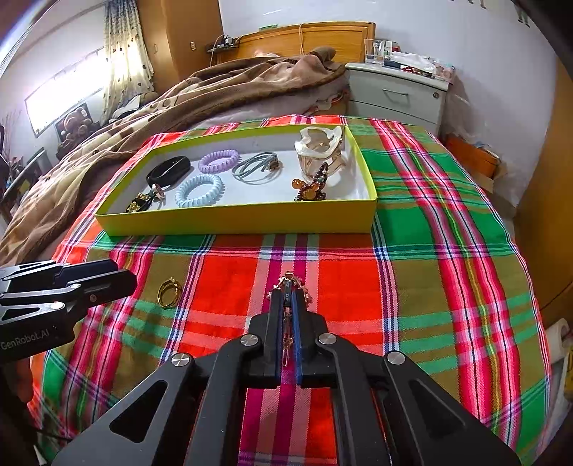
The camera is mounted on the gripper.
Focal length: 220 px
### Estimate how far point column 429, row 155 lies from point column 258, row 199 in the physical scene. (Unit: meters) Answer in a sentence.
The 3D distance between point column 258, row 199 and point column 429, row 155 comes to 0.24 meters.

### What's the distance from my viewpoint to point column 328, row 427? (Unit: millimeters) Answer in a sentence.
From where the picture was taken, point column 328, row 427 is about 83 millimeters away.

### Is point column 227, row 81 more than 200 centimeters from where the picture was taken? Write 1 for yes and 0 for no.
0

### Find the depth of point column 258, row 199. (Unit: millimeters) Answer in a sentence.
The camera sees point column 258, row 199 at a depth of 201 millimeters.

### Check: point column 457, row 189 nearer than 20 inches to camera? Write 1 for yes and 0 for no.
1

